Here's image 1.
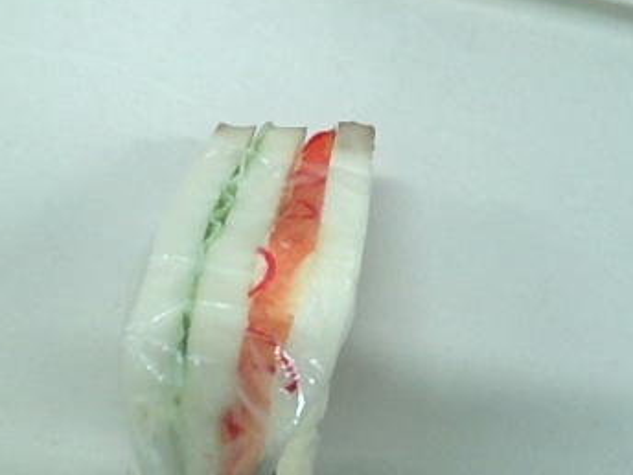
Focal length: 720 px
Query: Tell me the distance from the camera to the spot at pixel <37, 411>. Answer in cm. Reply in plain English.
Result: Around 24.4 cm.
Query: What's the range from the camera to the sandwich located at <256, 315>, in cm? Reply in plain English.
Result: Somewhere near 13.9 cm.
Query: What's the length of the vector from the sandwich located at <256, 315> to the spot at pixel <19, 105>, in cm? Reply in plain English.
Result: I'd say 15.0 cm.
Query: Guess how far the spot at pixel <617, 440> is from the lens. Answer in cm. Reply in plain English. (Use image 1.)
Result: The depth is 26.0 cm.
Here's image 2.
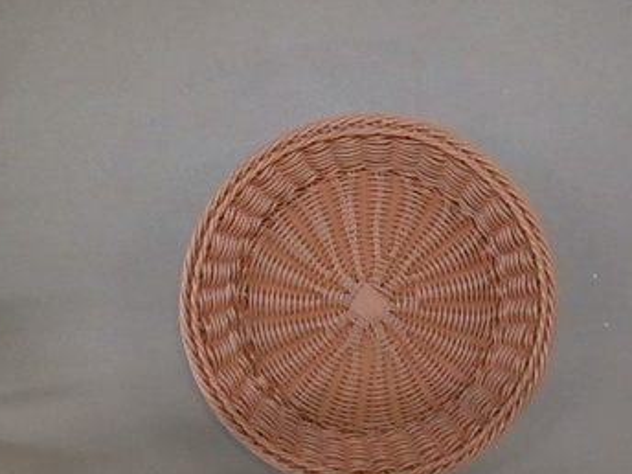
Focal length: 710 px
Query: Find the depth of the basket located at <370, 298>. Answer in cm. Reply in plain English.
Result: Depth: 59.5 cm.
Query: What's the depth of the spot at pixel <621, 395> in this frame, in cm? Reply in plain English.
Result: The camera is 60.1 cm from the spot at pixel <621, 395>.
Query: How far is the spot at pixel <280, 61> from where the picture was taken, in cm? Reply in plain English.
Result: Somewhere near 61.5 cm.
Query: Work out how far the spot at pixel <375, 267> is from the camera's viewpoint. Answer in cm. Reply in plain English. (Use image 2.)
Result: Approximately 59.6 cm.
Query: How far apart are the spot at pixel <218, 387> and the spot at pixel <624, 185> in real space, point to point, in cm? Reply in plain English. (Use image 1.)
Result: 18.5 cm
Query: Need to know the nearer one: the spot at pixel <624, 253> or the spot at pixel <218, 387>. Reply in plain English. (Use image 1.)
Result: It's the spot at pixel <218, 387>.
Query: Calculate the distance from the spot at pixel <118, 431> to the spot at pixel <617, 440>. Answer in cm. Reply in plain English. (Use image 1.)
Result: It comes to 17.7 cm.
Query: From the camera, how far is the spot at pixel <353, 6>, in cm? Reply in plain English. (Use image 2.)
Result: Depth: 61.5 cm.
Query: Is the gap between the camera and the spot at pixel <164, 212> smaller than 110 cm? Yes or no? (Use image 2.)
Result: yes
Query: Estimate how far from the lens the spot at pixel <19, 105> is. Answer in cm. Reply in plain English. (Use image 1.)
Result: Maybe 24.1 cm.
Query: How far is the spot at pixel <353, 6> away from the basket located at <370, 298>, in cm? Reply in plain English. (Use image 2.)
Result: Roughly 24.2 cm in a straight line.
